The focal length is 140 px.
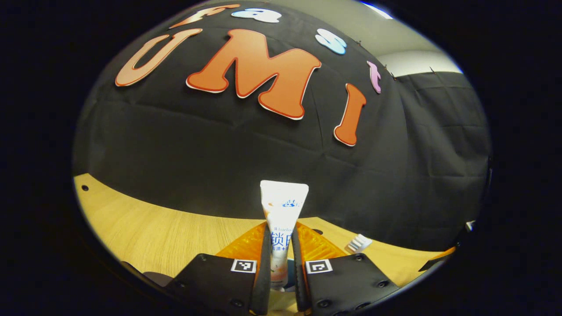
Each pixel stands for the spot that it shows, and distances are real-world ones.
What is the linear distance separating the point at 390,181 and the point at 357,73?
68.4 cm

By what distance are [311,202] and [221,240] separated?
36.2 centimetres

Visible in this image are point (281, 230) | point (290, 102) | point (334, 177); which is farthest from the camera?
point (334, 177)

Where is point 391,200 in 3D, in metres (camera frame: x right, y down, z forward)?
(0.589, 0.233, 0.548)

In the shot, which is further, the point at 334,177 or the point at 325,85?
the point at 334,177

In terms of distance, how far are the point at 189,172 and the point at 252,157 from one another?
177 mm

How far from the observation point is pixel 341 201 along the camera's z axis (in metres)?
0.621

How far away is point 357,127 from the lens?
1.846ft

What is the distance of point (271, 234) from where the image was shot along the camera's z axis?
10.4cm

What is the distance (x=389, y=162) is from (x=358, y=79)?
21.46 inches

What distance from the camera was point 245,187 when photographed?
380 mm

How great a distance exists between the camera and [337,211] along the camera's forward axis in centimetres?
62.4

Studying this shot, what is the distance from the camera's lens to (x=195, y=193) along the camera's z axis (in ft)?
1.028

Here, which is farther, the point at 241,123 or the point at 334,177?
the point at 334,177

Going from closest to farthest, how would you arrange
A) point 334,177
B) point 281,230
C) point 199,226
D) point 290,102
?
point 281,230 < point 199,226 < point 290,102 < point 334,177

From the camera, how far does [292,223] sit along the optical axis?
107 mm

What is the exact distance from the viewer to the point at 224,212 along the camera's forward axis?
365mm

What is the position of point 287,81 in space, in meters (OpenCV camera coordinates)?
(0.020, -0.282, 0.368)

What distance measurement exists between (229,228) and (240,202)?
0.098 m

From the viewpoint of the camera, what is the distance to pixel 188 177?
298 millimetres

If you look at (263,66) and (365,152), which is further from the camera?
(365,152)

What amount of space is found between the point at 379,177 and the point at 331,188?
0.341 metres

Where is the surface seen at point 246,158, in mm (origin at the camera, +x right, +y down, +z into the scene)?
(-92, -10, 366)
